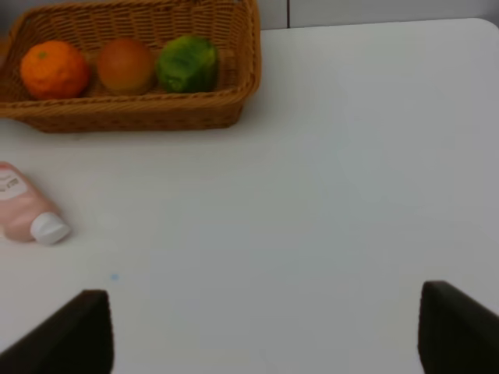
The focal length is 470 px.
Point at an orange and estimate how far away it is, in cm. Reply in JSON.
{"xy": [54, 68], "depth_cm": 51.0}
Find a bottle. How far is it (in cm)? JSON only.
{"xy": [30, 218], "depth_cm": 42.6}
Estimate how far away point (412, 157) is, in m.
0.47
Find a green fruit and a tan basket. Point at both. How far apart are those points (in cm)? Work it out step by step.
Green fruit: pixel (188, 61), depth ≈ 49.2 cm
Tan basket: pixel (229, 22), depth ≈ 57.6 cm
Difference across the image ≈ 8.0 cm
Depth difference = 57.6 - 49.2 = 8.4 cm
Distance = √(difference across the image² + depth difference²) = √(8.0² + 8.4²) = 11.6 cm
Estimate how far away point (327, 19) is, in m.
0.62
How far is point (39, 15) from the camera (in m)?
0.58
